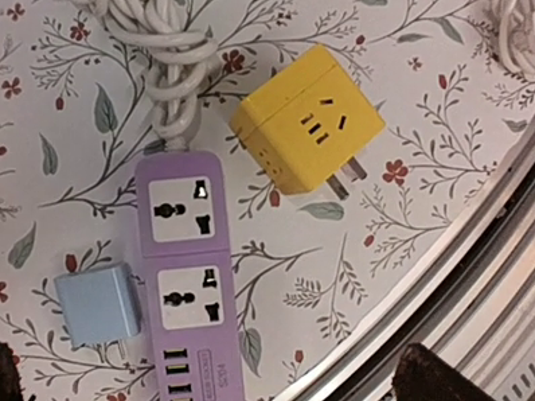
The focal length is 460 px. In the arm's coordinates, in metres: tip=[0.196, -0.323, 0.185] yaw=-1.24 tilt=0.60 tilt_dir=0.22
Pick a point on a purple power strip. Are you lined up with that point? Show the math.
Purple power strip: pixel (190, 283)
Where the gripper would land if lowered vertically: (186, 282)
Error right in the picture ≈ 0.002 m
Error up in the picture ≈ -0.001 m
Picture right, in the arm's axes = (cos(yaw), sin(yaw)) = (cos(-1.24), sin(-1.24)) = (0.325, -0.946)
Picture up, in the arm's axes = (-sin(yaw), cos(yaw)) = (0.946, 0.325)
Move = error right · picture right + error up · picture up = 0.002 · (0.325, -0.946) + (-0.001) · (0.946, 0.325) = (0.000, -0.002) m
Target = tip + move = (0.196, -0.323) + (0.000, -0.002) = (0.196, -0.325) m
Length of the move = √(0.000² + (-0.002)²) = 0.002 m
Lined up (within 0.02 m)? 0.002 < 0.02, so yes
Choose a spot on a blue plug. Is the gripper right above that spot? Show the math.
Blue plug: pixel (98, 310)
Where the gripper would land if lowered vertically: (186, 282)
Error right in the picture ≈ -0.049 m
Error up in the picture ≈ -0.018 m
Picture right, in the arm's axes = (cos(yaw), sin(yaw)) = (cos(-1.24), sin(-1.24)) = (0.325, -0.946)
Picture up, in the arm's axes = (-sin(yaw), cos(yaw)) = (0.946, 0.325)
Move = error right · picture right + error up · picture up = -0.049 · (0.325, -0.946) + (-0.018) · (0.946, 0.325) = (-0.033, 0.041) m
Target = tip + move = (0.196, -0.323) + (-0.033, 0.041) = (0.163, -0.282) m
Length of the move = √((-0.033)² + 0.041²) = 0.053 m
Lined up (within 0.02 m)? 0.053 ≥ 0.02, so no
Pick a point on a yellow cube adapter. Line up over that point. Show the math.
Yellow cube adapter: pixel (308, 135)
Where the gripper would land if lowered vertically: (186, 282)
Error right in the picture ≈ 0.060 m
Error up in the picture ≈ 0.077 m
Picture right, in the arm's axes = (cos(yaw), sin(yaw)) = (cos(-1.24), sin(-1.24)) = (0.325, -0.946)
Picture up, in the arm's axes = (-sin(yaw), cos(yaw)) = (0.946, 0.325)
Move = error right · picture right + error up · picture up = 0.060 · (0.325, -0.946) + 0.077 · (0.946, 0.325) = (0.092, -0.032) m
Target = tip + move = (0.196, -0.323) + (0.092, -0.032) = (0.288, -0.355) m
Length of the move = √(0.092² + (-0.032)²) = 0.097 m
Lined up already (within 0.02 m)? 0.097 ≥ 0.02, so no
